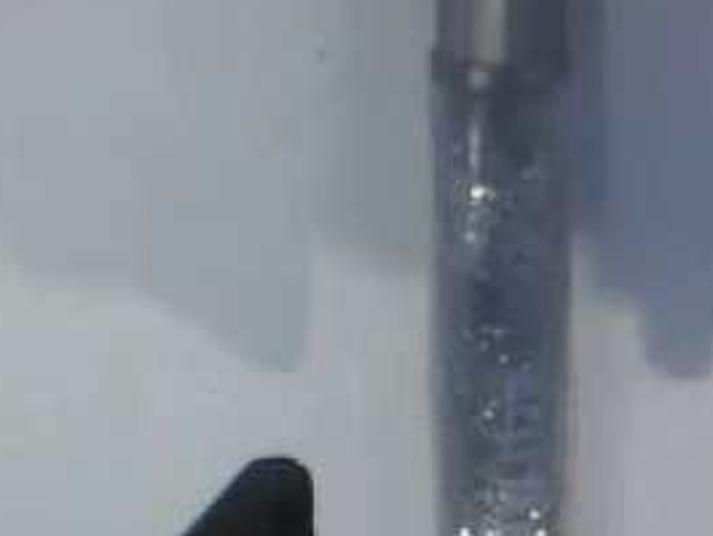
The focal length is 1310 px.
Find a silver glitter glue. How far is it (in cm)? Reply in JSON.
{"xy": [505, 403], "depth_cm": 14.3}
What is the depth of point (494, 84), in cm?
12.9
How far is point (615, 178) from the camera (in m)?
0.140
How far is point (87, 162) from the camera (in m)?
0.142
